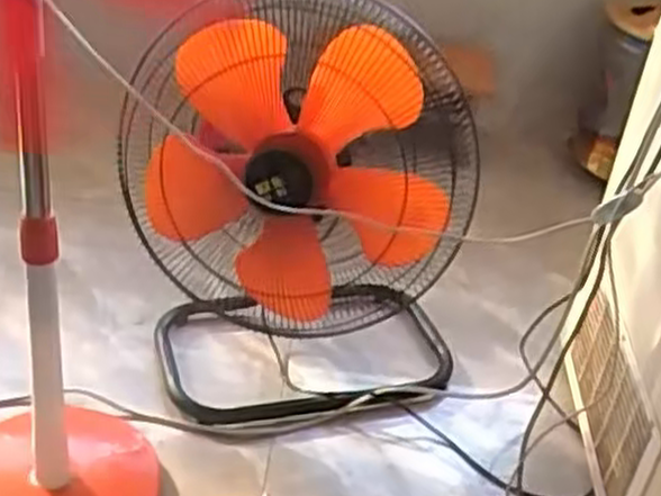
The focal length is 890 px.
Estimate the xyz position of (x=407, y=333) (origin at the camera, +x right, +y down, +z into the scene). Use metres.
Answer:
(0.124, 0.138, 1.449)

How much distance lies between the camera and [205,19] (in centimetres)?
114.7

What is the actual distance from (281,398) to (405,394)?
0.591ft

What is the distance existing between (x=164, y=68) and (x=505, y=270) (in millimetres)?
746

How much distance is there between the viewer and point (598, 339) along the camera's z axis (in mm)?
1259

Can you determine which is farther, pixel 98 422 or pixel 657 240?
pixel 98 422

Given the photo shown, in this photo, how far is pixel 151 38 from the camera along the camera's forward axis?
48.07 inches

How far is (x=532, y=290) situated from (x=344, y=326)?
0.563 meters

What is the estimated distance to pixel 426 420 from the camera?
1.297 meters

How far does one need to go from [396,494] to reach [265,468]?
0.177 metres

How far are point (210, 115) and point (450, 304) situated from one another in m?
0.578

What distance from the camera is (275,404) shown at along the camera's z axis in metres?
1.276

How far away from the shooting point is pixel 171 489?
44.45 inches

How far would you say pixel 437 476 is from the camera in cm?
123.1

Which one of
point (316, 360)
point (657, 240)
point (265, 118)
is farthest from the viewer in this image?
point (316, 360)

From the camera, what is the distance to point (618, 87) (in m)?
1.784

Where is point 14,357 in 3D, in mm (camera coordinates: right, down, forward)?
(-460, 158, 1278)

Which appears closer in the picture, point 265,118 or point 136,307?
point 265,118

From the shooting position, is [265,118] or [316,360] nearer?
[265,118]

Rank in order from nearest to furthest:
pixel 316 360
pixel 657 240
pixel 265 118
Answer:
pixel 657 240 → pixel 265 118 → pixel 316 360

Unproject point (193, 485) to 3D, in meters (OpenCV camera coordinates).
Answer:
(-0.177, 0.305, 1.150)

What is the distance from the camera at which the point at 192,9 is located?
1.133 meters

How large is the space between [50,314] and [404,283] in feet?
1.576
